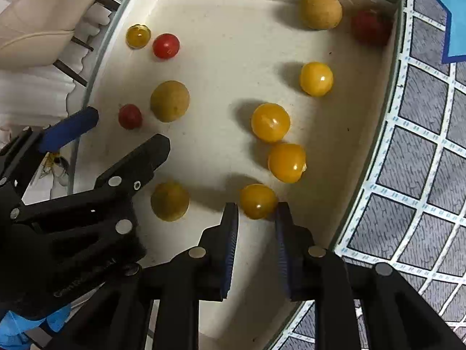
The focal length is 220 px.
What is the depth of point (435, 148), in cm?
10.4
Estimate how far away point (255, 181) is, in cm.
13.3
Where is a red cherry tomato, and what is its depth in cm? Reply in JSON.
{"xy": [166, 44], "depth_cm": 13.6}
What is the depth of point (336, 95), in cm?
12.1
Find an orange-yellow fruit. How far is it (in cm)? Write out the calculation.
Pixel: (287, 159)
Edge pixels: (267, 163), (306, 163)
Size in pixels = 306 - 267 = 39 px
Real size ≈ 1.9 cm
Depth = focal length · real size / size in pixels = 220 · 1.9 / 39 = 10.7 cm
